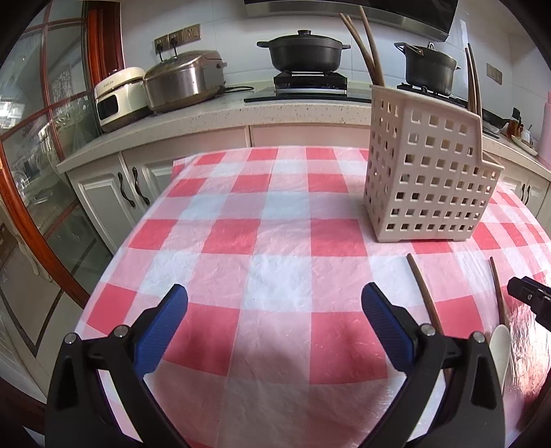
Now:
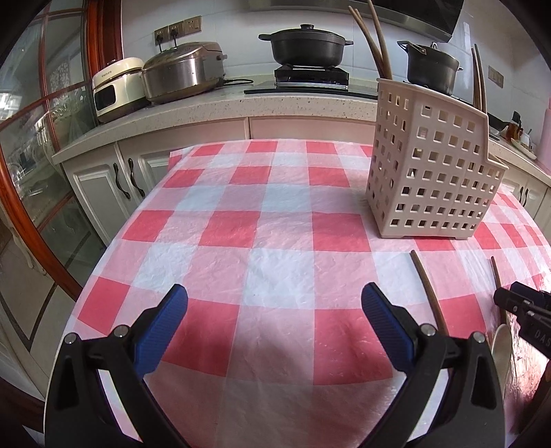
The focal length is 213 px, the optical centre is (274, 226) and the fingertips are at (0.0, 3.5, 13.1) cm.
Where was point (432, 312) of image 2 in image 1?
[427, 314]
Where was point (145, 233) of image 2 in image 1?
[150, 241]
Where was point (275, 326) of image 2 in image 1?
[274, 328]
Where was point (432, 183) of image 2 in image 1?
[426, 187]
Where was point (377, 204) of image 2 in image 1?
[373, 209]
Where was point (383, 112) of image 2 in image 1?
[376, 119]
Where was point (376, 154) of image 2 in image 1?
[372, 160]
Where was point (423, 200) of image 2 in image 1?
[417, 204]
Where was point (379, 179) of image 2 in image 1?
[375, 184]
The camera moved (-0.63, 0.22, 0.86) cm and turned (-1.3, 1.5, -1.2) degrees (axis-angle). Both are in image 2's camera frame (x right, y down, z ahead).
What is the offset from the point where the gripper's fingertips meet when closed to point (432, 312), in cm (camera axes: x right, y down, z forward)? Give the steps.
Same point in image 1: (427, 314)
Lens distortion: too large to triangulate
Depth by eye ≈ 13.1 cm
Right of the camera ≈ 13.2 cm
Down from the camera ≈ 7.2 cm
From the fingertips = (right, down, depth) − fingertips = (13.2, 7.2, 13.1) − (0.0, 3.5, 13.1) = (13.2, 3.7, 0.0) cm
If I closed now, would that point be between the fingertips? no
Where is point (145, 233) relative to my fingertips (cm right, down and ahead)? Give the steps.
Same point in image 1: (150, 241)
Lens distortion: too large to triangulate
Depth by eye ≈ 22.3 cm
Right of the camera ≈ -15.7 cm
Down from the camera ≈ 0.8 cm
From the fingertips = (right, down, depth) − fingertips = (-15.7, 0.8, 22.3) − (0.0, 3.5, 13.1) = (-15.7, -2.7, 9.2) cm
If I closed now, would that point be between the fingertips? no
